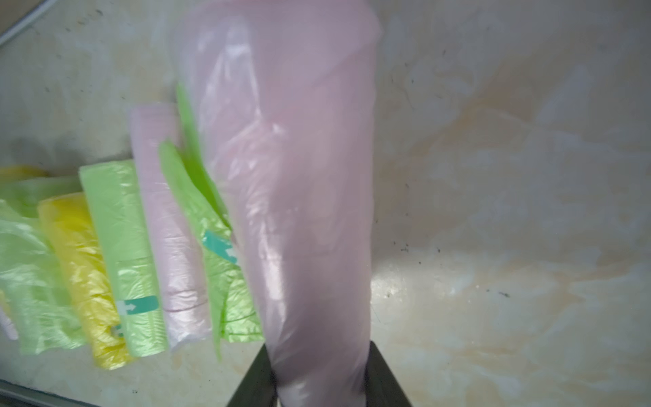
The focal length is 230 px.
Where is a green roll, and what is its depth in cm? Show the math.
Position in the image: (109, 181)
Edge pixels: (105, 162), (144, 356)
Span in the image = √((144 - 105)² + (356 - 162)²) = 198 px
Actual span ≈ 12.7 cm
Depth = focal length · actual span / span in the image = 230 · 12.7 / 198 = 14.8 cm
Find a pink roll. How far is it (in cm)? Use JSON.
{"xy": [154, 119], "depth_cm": 12.7}
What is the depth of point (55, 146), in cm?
21.7
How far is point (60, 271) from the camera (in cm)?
17.5
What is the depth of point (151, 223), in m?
0.139
